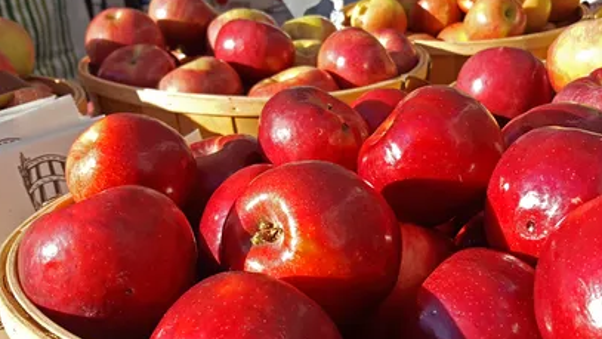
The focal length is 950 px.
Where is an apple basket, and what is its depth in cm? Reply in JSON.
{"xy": [215, 104], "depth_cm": 79.8}
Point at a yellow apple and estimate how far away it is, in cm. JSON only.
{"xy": [12, 43], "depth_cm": 95.2}
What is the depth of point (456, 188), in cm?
52.5
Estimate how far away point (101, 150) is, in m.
0.543
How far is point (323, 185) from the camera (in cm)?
47.8
